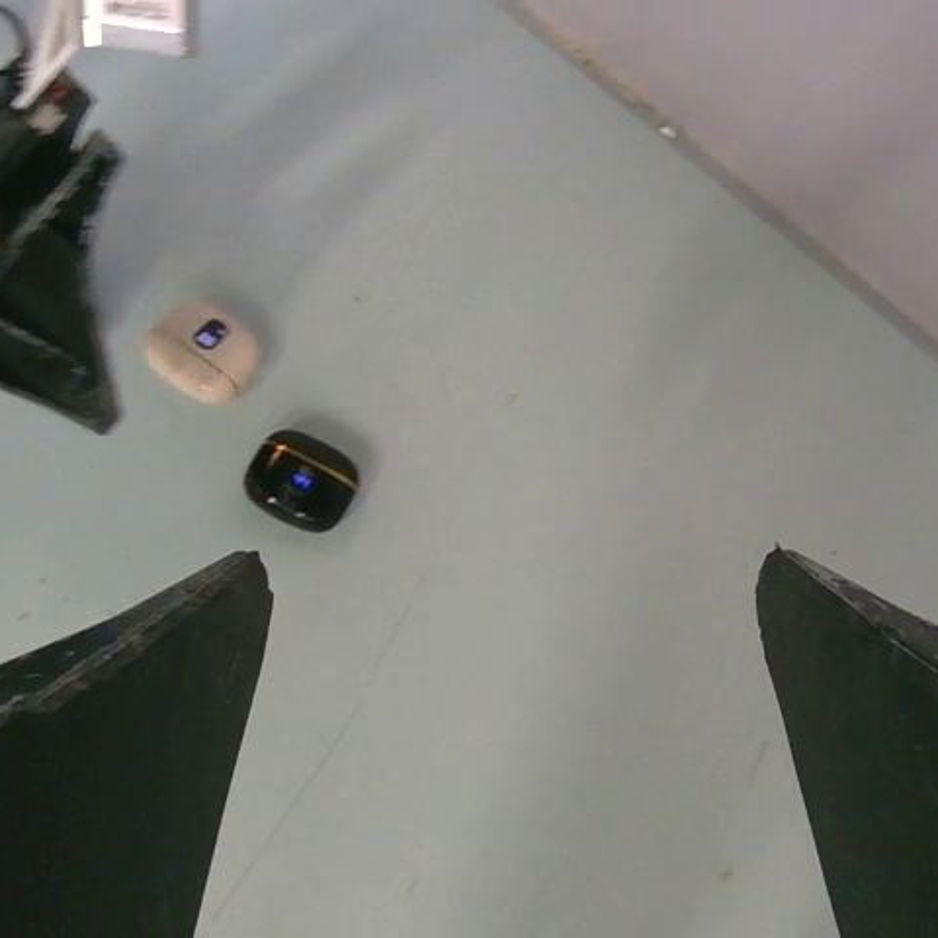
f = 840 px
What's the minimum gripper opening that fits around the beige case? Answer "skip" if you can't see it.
approx. 2.2 inches
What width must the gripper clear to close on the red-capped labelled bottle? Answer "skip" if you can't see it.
skip
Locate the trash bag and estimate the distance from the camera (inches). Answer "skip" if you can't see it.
skip
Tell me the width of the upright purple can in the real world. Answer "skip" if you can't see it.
skip
